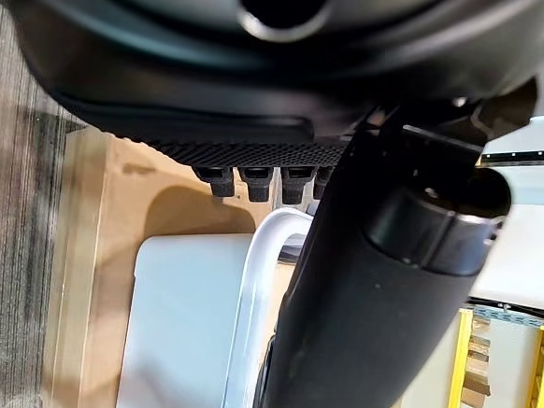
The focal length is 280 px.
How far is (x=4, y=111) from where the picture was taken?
45.7 cm

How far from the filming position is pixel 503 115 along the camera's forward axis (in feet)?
0.164

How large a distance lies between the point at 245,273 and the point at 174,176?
0.964 ft

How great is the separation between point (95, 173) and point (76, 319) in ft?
0.745

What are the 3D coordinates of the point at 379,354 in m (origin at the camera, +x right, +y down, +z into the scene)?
(0.026, 0.036, 0.065)

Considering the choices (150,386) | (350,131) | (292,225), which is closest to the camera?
(350,131)

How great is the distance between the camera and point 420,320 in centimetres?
6.0

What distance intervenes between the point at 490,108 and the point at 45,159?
2.042 feet

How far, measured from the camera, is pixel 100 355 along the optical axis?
1.417 feet

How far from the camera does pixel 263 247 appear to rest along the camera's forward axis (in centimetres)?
26.9

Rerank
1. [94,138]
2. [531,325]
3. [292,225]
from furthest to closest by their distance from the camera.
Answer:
[531,325] > [94,138] > [292,225]

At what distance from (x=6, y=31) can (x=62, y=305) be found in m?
0.435

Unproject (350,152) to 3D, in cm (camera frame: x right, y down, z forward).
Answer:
(1.7, -1.1, 6.1)

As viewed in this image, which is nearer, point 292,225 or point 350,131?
point 350,131

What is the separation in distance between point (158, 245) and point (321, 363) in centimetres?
40.0

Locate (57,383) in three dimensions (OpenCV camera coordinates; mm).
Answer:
(-352, 295, 457)

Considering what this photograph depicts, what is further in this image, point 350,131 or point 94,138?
point 94,138

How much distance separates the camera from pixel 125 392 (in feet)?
1.434

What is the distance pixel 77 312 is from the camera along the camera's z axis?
436 millimetres

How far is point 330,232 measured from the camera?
0.201 feet

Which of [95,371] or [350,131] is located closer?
[350,131]

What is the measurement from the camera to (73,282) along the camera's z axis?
450 millimetres

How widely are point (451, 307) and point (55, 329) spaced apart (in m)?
0.604
